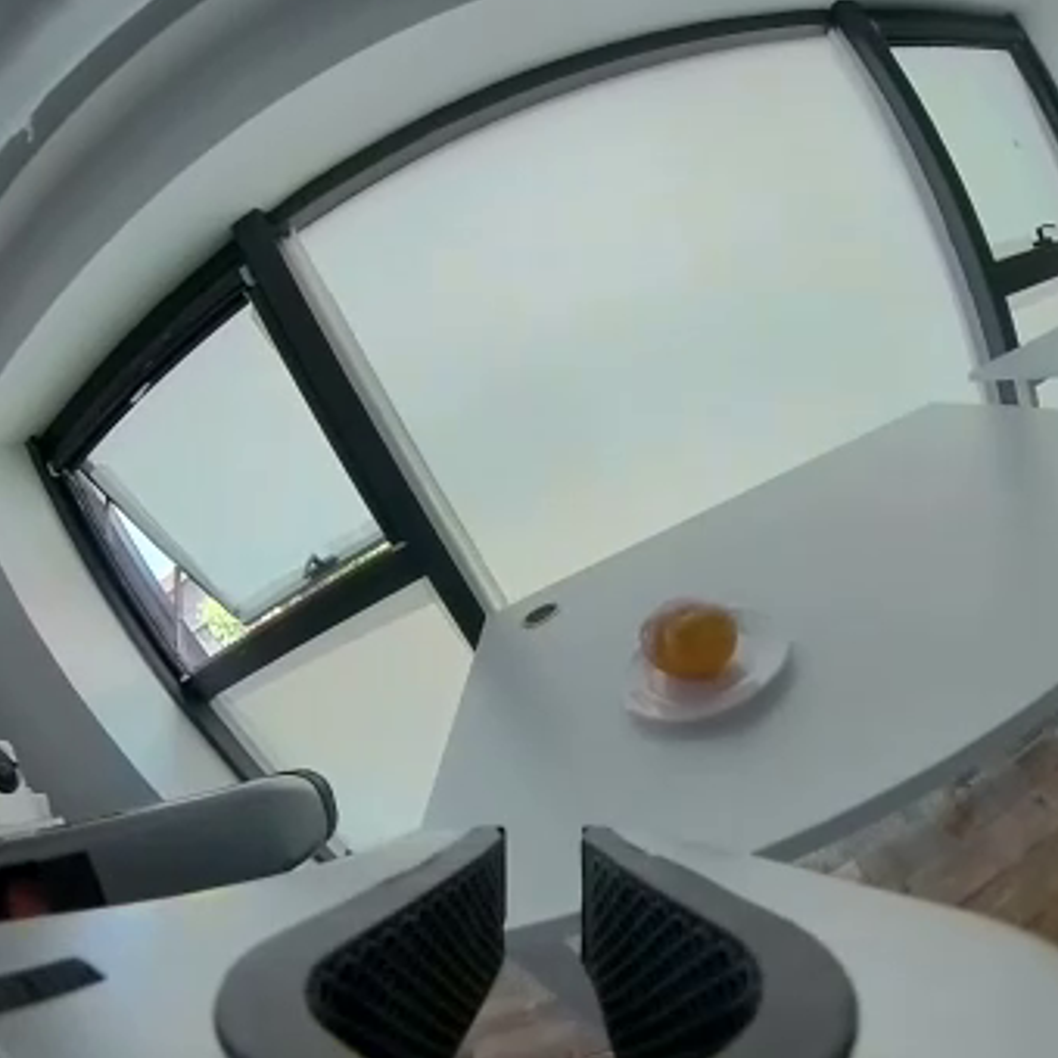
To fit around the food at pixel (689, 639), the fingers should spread 7.4 cm.
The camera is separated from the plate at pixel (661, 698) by 38.0 cm.
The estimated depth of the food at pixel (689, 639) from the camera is 34.7 cm.
